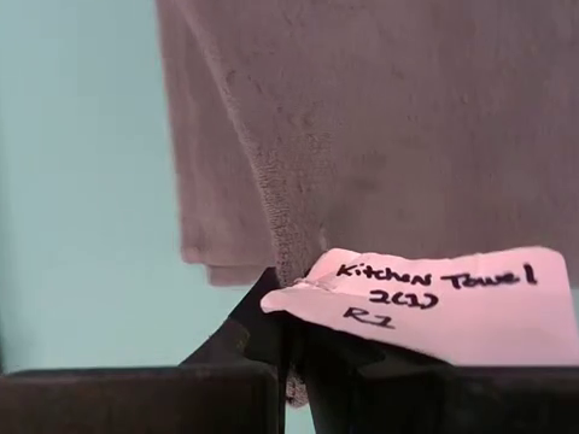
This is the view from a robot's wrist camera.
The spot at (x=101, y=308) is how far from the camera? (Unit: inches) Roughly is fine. 12 in
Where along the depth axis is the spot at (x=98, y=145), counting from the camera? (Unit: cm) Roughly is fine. 29 cm
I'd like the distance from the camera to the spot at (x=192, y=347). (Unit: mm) 298 mm
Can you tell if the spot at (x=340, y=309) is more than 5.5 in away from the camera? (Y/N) N
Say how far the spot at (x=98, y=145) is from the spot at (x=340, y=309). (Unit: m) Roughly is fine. 0.27 m
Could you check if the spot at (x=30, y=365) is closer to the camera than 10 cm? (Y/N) N
